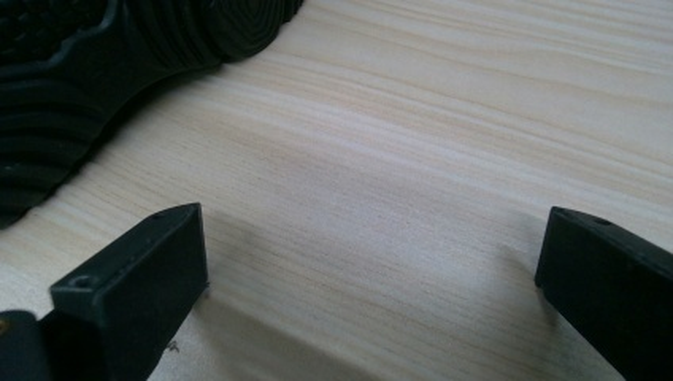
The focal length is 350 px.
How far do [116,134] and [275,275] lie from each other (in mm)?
78

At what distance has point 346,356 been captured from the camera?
89 millimetres

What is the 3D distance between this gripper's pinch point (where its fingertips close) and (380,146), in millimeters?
23

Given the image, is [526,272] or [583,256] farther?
[526,272]

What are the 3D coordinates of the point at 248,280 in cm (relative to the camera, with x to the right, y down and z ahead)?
(-2.5, 2.6, 9.8)

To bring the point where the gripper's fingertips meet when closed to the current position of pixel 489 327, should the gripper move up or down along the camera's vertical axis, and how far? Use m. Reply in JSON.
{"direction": "down", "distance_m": 0.030}

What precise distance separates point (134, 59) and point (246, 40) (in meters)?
0.040

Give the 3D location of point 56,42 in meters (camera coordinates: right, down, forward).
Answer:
(-0.071, -0.038, 0.087)

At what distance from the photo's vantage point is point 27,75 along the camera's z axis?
0.086 meters

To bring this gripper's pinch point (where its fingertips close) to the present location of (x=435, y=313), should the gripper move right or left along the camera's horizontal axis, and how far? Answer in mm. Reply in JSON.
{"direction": "right", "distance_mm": 18}

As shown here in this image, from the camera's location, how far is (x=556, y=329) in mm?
91

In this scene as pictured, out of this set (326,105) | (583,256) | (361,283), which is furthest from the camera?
(326,105)

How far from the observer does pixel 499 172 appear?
11.3 cm

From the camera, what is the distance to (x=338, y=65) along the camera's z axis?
0.135 meters

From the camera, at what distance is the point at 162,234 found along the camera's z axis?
0.215 feet

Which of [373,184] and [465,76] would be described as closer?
[373,184]

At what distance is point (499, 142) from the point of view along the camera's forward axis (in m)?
0.118

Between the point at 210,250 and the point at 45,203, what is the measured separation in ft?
0.190

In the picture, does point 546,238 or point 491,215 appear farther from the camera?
point 491,215

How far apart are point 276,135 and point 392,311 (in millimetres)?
69

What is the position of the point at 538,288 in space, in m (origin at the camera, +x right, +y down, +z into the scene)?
(0.057, 0.027, 0.096)

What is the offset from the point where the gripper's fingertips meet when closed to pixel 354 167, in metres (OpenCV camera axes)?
(-0.003, -0.014, 0.002)

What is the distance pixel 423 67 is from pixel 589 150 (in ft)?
0.213

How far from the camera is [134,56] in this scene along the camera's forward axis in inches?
4.01

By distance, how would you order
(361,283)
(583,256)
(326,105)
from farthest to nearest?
1. (326,105)
2. (361,283)
3. (583,256)

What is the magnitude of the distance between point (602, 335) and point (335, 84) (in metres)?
0.107

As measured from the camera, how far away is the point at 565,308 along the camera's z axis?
7.6 centimetres
